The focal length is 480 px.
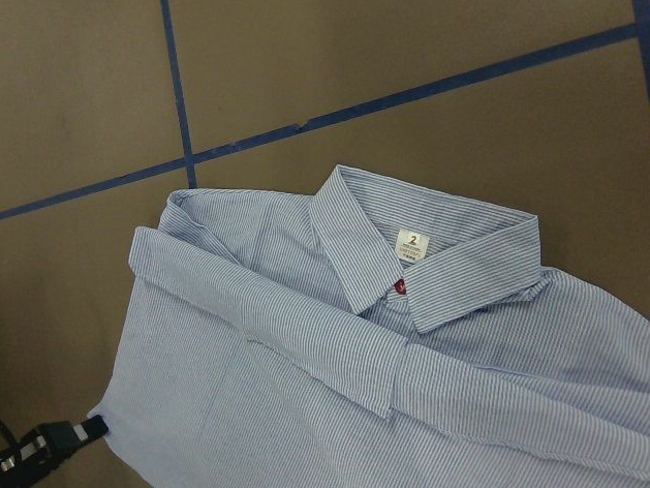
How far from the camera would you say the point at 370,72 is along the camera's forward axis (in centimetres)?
39.6

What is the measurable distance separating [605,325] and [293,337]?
238mm

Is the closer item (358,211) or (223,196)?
(358,211)

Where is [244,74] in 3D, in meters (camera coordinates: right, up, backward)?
(-0.076, 0.159, -0.450)

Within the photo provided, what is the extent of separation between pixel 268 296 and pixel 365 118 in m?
0.175

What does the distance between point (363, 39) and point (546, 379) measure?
0.302 m

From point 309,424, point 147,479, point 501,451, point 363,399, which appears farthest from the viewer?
point 147,479

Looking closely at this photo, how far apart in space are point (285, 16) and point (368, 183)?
0.173m

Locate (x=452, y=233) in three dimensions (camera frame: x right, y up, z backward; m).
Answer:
(0.099, 0.008, -0.371)

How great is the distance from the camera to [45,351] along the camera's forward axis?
582mm

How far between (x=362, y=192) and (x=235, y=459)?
0.275 meters

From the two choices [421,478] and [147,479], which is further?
[147,479]

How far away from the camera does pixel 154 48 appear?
0.496 m

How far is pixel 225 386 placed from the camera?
0.454 metres

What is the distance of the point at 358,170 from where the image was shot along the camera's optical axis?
400 millimetres

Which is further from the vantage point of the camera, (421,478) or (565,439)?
(421,478)

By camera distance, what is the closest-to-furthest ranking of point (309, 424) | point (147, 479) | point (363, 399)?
1. point (363, 399)
2. point (309, 424)
3. point (147, 479)

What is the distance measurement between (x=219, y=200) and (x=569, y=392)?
0.334 metres

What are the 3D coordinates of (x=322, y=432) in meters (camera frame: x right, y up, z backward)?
(-0.002, -0.162, -0.410)

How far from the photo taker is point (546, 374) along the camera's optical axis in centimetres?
34.9

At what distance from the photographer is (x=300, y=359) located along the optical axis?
1.362 feet

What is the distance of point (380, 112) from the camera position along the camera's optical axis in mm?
393

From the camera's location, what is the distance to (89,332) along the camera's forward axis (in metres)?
0.549
